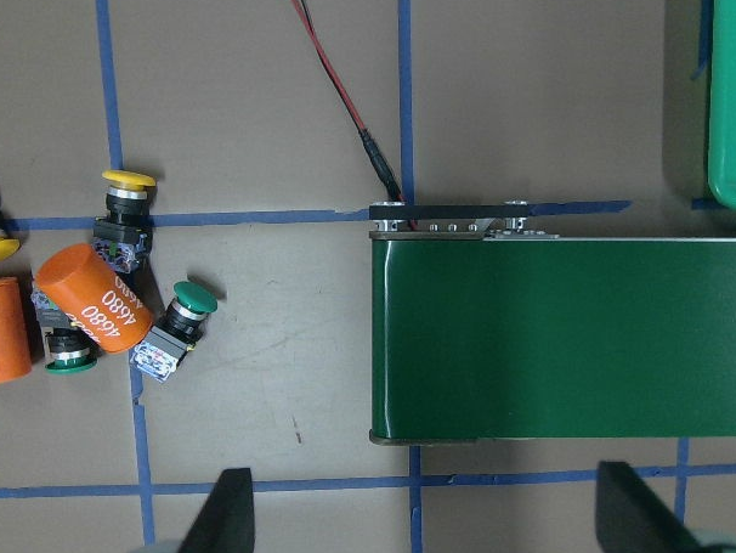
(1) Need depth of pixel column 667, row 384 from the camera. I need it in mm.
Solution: Its depth is about 412 mm.
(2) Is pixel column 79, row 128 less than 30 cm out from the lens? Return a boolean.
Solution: false
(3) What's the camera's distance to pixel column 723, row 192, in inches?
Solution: Approximately 17.3 in.
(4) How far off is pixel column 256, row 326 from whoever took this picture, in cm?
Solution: Roughly 48.2 cm.
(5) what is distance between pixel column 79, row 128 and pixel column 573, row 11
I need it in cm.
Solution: ~40.7 cm
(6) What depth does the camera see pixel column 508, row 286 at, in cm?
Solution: Roughly 40.3 cm from the viewpoint.
